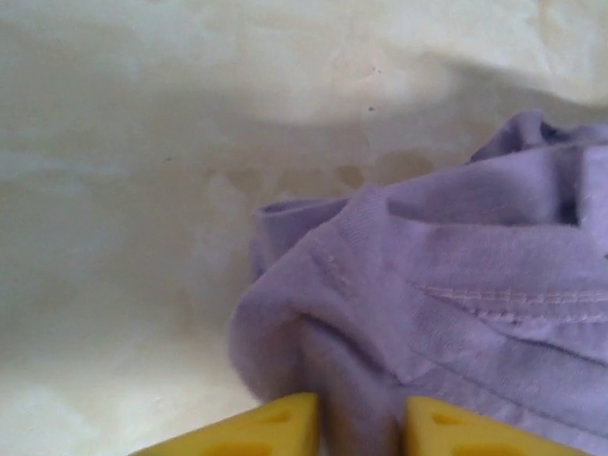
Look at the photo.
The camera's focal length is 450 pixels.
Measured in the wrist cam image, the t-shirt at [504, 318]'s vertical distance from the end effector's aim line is 1.5 cm up.
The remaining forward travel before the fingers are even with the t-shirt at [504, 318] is 1.5 cm.
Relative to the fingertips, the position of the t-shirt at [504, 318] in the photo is higher.
